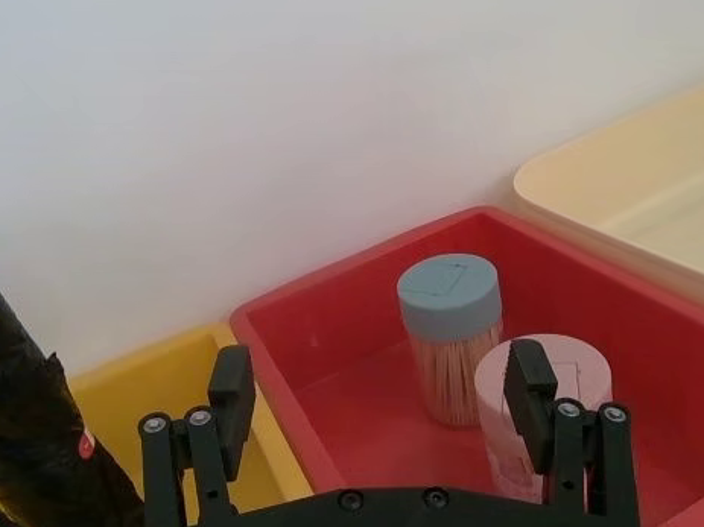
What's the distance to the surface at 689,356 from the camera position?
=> Depth: 255 millimetres.
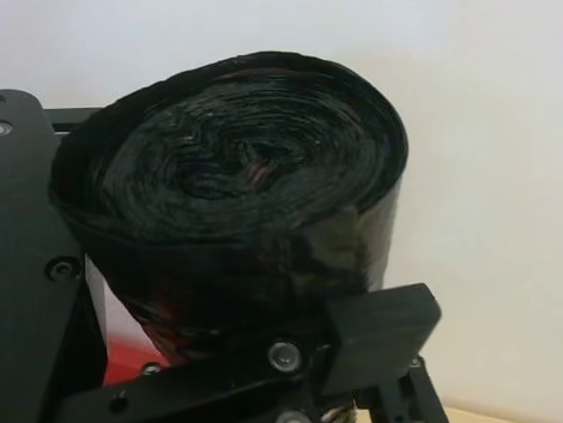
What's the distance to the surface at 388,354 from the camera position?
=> Depth: 109 millimetres.
